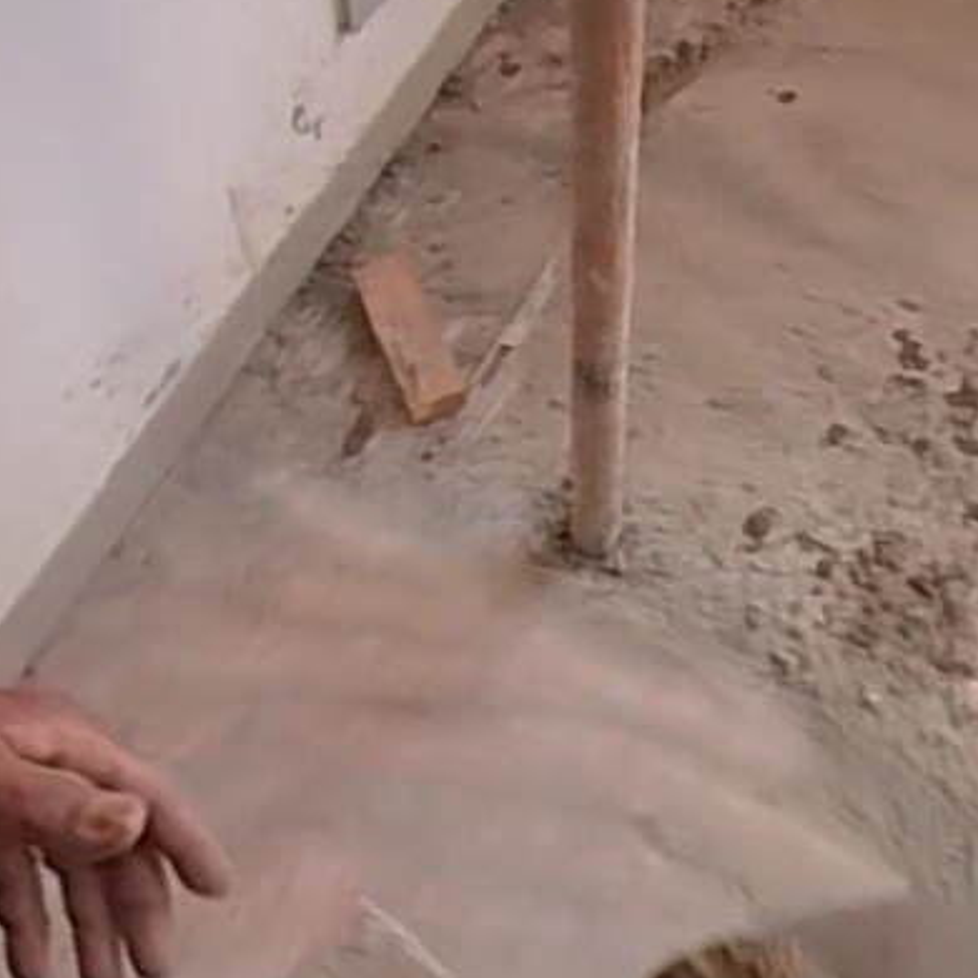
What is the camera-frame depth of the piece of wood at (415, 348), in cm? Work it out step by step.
Edges: (375, 255), (446, 415)
True size across the line of sight ≈ 17.2 cm
Size in pixels = √((446 - 375)² + (415 - 255)²) = 175 px
Focal length ≈ 1460 px
Depth = focal length × true size / size in pixels = 1460 × 17.2 / 175 = 143.5 cm
